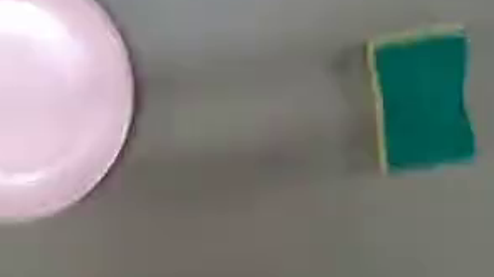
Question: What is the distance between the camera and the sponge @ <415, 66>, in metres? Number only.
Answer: 0.477

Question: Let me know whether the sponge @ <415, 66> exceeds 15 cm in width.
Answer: No

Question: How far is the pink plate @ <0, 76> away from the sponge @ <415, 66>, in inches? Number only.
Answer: 12.3

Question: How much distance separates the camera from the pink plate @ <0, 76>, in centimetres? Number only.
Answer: 50.1

